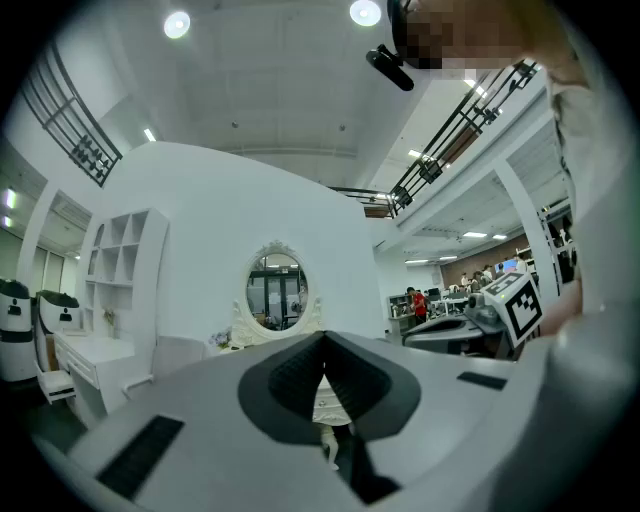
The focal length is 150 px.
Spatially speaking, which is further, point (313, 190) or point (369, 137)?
point (369, 137)

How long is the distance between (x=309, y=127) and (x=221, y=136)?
99.02 inches

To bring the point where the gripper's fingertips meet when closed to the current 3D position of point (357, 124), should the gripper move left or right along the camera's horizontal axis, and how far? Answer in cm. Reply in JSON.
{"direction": "right", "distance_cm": 95.5}

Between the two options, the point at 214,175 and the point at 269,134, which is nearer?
the point at 214,175

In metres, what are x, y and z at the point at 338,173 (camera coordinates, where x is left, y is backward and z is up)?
(-0.569, -4.663, 2.783)

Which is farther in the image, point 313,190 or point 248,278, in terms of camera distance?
point 313,190

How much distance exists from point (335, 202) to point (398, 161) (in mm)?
4003

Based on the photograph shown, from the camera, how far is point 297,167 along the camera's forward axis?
4.395 meters

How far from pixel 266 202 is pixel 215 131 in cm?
424.6

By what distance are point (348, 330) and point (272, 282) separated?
0.647 meters

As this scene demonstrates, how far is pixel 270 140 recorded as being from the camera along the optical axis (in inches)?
139.35

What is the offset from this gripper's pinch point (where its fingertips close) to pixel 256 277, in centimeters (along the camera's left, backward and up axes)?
(47.8, -92.6, -9.9)

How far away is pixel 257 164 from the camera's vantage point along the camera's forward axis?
4.445 feet

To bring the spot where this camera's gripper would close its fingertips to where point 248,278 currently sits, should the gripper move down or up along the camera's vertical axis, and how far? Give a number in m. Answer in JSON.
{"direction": "down", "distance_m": 0.103}

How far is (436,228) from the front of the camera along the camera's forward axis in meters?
2.916

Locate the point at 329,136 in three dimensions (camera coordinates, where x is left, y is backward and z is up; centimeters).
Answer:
(-22.4, -355.9, 335.3)

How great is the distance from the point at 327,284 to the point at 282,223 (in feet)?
1.966

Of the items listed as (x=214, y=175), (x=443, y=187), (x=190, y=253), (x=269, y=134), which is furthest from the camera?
(x=269, y=134)

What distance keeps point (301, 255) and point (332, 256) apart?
239 millimetres

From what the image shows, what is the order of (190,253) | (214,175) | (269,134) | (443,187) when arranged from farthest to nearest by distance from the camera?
(269,134) > (443,187) > (214,175) > (190,253)

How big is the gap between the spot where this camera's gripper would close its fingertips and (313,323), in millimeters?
942

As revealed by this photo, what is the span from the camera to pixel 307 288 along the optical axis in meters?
1.059

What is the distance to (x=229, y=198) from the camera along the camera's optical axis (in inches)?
46.85

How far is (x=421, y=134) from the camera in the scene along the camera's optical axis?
2922mm

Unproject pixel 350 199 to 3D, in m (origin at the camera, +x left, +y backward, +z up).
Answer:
(-0.279, -1.385, 0.549)

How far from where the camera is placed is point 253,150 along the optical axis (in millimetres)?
3731

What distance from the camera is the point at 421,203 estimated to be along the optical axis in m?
2.464
